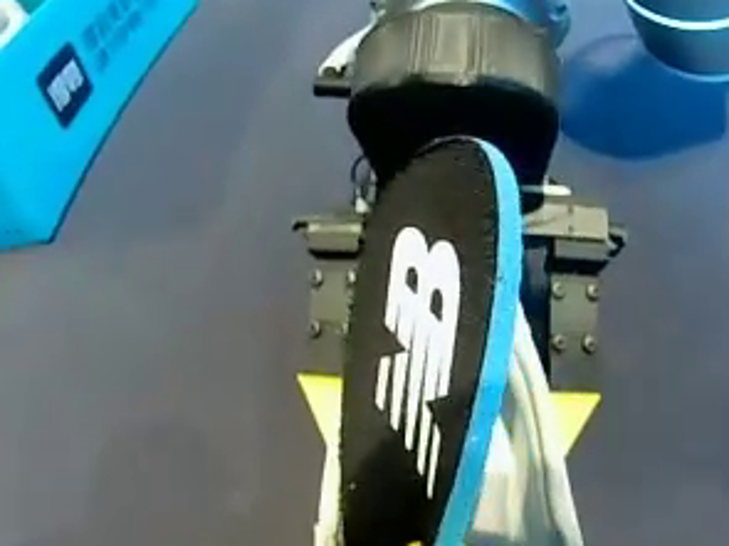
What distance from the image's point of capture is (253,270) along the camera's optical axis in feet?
0.998

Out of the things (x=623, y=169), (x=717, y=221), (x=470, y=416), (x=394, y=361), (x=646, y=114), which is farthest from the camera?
(x=646, y=114)

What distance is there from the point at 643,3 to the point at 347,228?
0.706 ft

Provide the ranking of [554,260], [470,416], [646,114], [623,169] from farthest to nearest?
[646,114], [623,169], [554,260], [470,416]

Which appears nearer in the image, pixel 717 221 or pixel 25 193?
pixel 717 221

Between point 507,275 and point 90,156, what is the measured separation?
16.46 inches

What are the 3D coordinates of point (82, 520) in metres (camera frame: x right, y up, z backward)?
(-0.159, -0.125, -0.231)

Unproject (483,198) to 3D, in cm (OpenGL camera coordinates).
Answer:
(2.3, 1.5, -10.2)

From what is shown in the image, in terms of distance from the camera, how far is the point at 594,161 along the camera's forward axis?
0.320 metres

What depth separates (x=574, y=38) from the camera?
414mm

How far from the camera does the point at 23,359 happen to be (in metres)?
0.299

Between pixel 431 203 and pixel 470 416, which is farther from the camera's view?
pixel 431 203

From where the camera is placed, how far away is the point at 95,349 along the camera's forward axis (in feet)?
0.958

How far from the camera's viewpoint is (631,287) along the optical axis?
0.262m

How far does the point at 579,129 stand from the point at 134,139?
353 mm

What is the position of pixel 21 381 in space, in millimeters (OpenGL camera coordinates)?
(-232, -61, -288)

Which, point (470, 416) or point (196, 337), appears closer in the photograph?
point (470, 416)

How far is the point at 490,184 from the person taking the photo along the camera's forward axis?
0.101 m

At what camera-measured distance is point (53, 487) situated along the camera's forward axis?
24.4 centimetres

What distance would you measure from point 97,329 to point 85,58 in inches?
9.52

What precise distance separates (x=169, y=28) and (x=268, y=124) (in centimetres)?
24.6

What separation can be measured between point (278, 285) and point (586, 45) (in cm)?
33.9

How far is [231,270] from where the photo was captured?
0.308 meters
